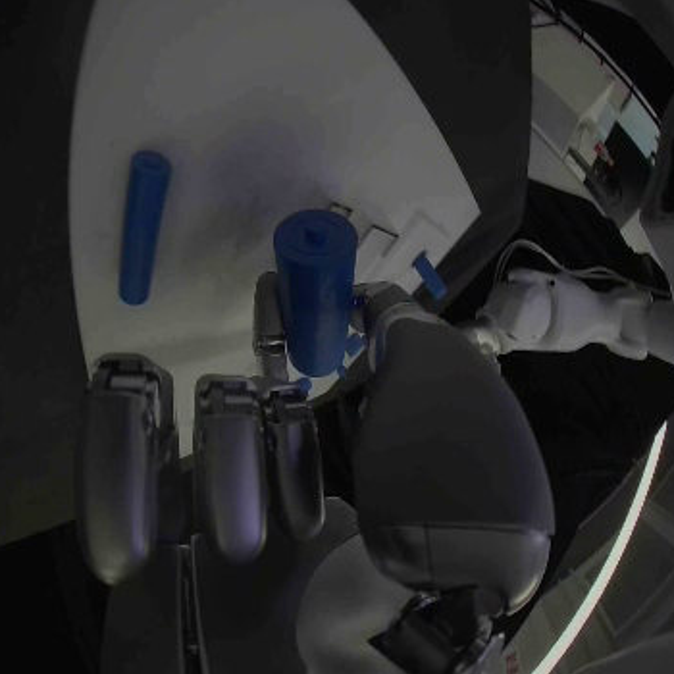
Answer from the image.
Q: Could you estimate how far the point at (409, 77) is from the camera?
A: About 4.2 inches from the camera.
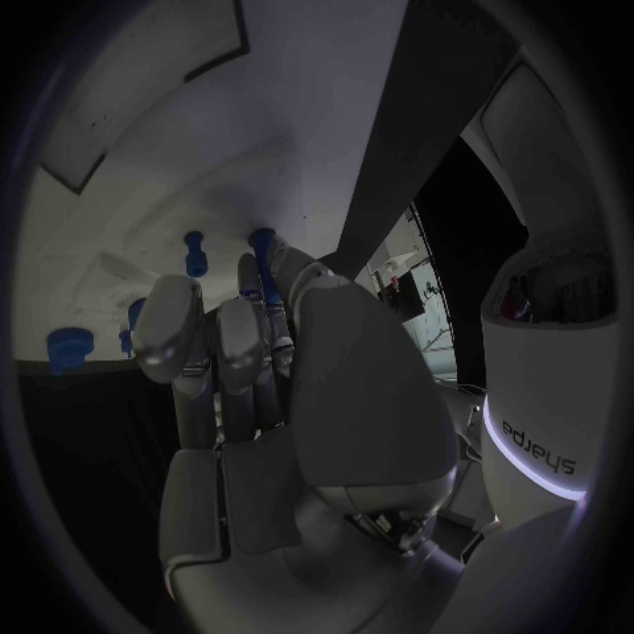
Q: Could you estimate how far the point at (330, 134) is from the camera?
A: About 2.9 inches from the camera.
